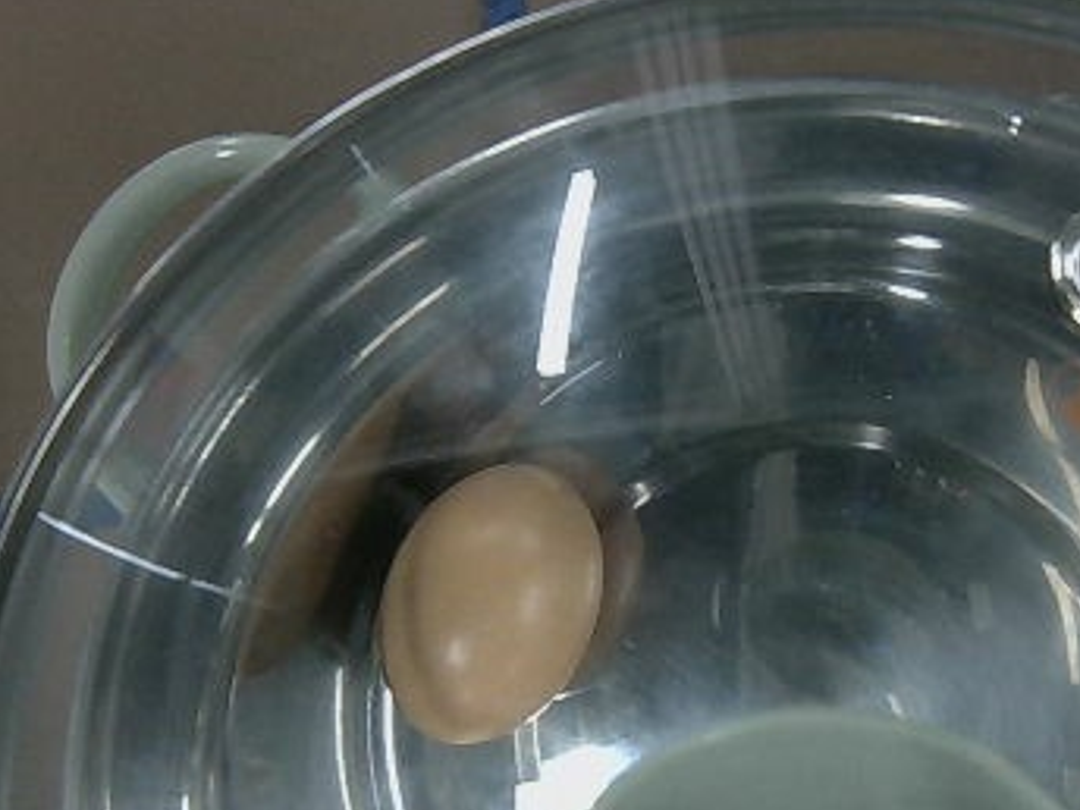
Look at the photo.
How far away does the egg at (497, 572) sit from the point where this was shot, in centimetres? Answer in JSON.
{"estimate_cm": 27.9}
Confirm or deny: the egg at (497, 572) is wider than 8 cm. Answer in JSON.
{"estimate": false}
